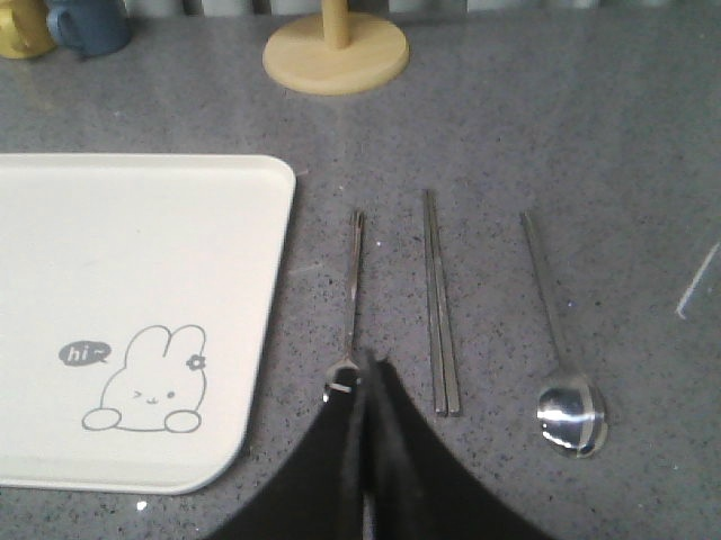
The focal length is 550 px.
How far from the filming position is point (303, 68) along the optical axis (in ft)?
1.768

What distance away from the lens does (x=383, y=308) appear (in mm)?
361

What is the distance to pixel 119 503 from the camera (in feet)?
0.951

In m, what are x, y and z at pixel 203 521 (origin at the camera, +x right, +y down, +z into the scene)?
(-0.078, 0.133, 0.282)

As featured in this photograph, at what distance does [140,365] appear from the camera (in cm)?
34.0

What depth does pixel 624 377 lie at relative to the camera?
32.2 cm

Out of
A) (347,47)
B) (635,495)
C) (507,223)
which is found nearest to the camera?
(635,495)

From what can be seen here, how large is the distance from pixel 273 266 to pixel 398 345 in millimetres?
100

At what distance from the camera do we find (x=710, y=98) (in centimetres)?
49.2

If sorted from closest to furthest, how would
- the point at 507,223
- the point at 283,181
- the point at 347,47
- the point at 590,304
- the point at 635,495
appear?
the point at 635,495 < the point at 590,304 < the point at 507,223 < the point at 283,181 < the point at 347,47

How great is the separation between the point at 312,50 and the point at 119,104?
0.633 ft

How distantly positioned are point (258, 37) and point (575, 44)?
32.8 centimetres

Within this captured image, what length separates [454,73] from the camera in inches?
21.21

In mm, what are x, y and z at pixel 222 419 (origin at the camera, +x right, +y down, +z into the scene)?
(-76, 92, 315)

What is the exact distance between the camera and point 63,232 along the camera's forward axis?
1.364ft

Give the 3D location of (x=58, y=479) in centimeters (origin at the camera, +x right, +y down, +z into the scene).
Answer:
(-15.8, 11.8, 29.6)

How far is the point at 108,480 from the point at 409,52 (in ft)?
1.520

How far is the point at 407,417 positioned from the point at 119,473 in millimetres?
263

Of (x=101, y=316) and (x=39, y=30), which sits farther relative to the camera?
(x=39, y=30)

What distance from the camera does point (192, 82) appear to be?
0.547m

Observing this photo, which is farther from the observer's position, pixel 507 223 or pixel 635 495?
pixel 507 223

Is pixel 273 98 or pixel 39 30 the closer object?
pixel 273 98

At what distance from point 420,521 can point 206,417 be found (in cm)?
27.6
